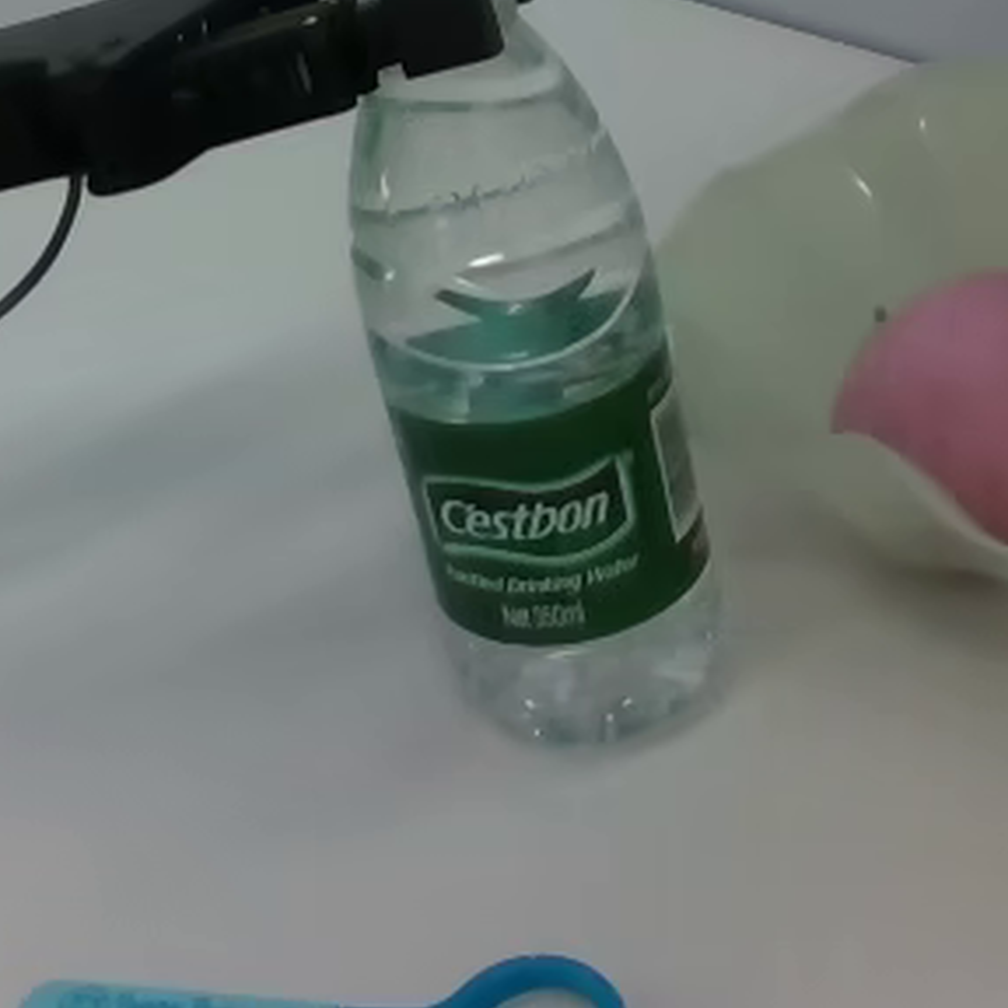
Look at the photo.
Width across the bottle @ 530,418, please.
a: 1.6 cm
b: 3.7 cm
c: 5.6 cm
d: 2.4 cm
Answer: c
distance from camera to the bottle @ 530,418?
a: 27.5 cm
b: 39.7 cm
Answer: b
